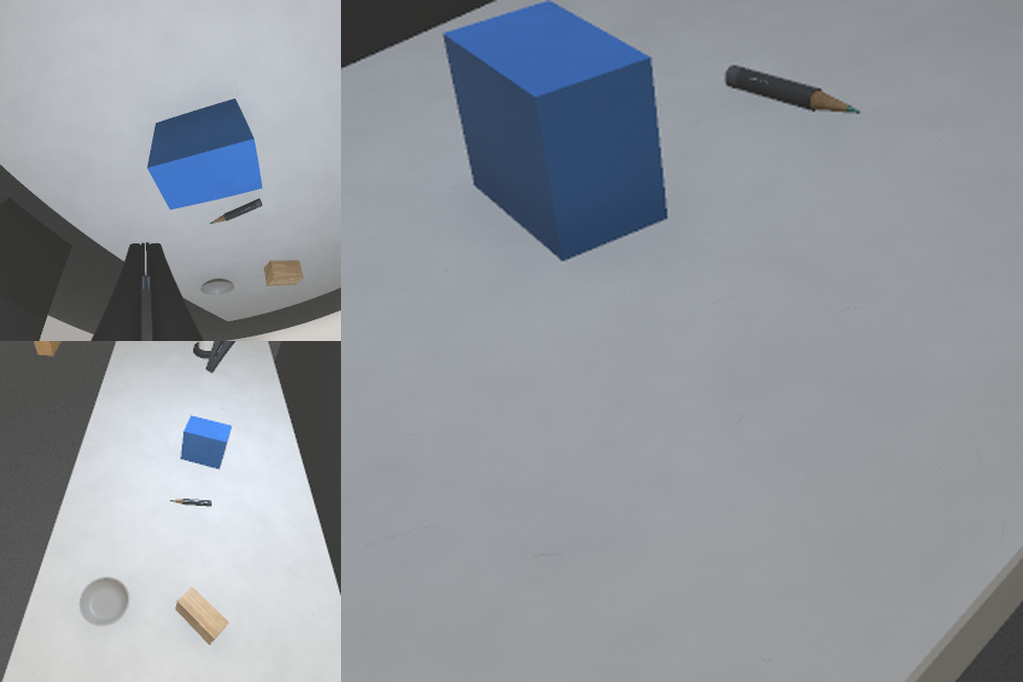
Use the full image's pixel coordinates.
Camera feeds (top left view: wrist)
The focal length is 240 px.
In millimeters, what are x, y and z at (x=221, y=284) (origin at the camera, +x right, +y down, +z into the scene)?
(135, 291, 570)

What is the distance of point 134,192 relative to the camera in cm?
37.4

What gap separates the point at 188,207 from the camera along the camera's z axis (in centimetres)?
39.0

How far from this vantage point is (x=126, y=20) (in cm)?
21.6

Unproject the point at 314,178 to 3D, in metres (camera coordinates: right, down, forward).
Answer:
(0.228, 0.013, 0.339)

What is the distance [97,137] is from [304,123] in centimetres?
27.7

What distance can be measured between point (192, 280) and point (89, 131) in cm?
44.8

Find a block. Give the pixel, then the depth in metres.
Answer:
(204,156), 0.215 metres

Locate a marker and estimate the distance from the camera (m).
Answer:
(239, 211), 0.375 m

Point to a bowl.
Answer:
(217, 288)

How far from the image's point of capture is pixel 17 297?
117.8cm

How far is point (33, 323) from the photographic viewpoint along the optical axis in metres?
1.174

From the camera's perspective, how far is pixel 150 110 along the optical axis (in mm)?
284

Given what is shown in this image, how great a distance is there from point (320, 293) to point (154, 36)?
0.890 metres

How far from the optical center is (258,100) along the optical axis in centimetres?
26.8

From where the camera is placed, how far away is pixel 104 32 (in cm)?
22.4

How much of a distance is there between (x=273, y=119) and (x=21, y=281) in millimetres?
1661
